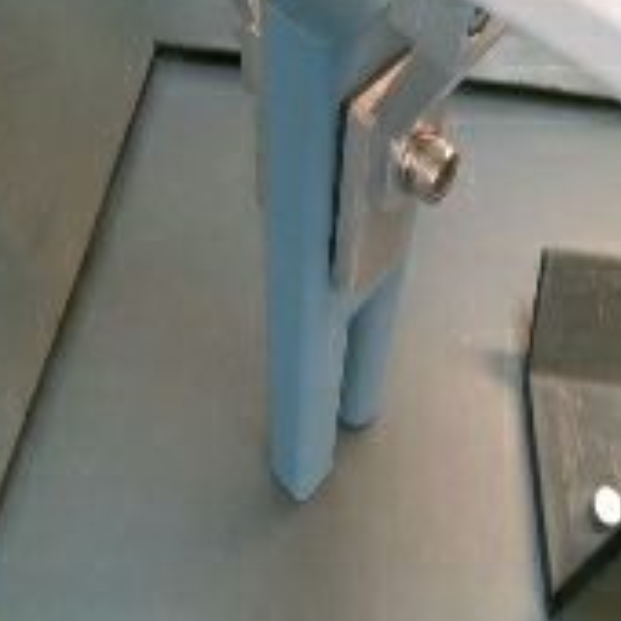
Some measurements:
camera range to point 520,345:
26.4 centimetres.
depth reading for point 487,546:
22.0 centimetres.
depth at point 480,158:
32.2 centimetres.
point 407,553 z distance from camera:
21.7 centimetres.
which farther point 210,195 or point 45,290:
Point 210,195.
